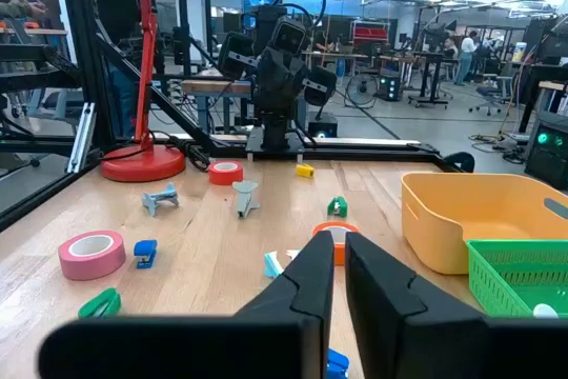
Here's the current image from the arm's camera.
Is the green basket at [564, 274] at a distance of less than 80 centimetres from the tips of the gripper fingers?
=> yes
